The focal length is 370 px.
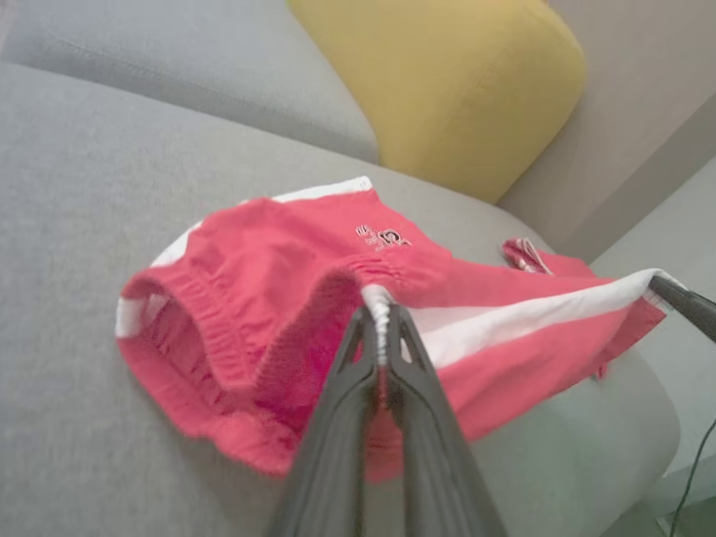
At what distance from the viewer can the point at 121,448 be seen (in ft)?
0.532

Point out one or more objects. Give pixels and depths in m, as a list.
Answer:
- yellow cushion (455, 83): 0.660 m

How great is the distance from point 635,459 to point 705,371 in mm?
574

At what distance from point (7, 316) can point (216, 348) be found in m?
0.105

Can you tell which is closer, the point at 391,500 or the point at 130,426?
the point at 130,426

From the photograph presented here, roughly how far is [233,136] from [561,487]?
46.1 centimetres

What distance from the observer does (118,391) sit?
17.6 cm

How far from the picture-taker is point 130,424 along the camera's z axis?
6.67 inches

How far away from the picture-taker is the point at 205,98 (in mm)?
535

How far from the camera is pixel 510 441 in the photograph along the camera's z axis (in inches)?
11.20

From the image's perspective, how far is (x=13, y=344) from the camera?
6.62 inches

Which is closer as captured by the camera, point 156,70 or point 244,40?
point 156,70

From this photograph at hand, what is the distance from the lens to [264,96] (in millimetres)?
594

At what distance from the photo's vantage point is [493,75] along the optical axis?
2.058ft

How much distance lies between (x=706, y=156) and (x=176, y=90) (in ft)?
3.300

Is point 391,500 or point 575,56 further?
point 575,56

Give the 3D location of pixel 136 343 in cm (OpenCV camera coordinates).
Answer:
(-11.0, 3.7, 18.4)

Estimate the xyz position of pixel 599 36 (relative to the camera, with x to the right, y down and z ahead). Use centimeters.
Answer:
(51.9, -50.3, 75.4)
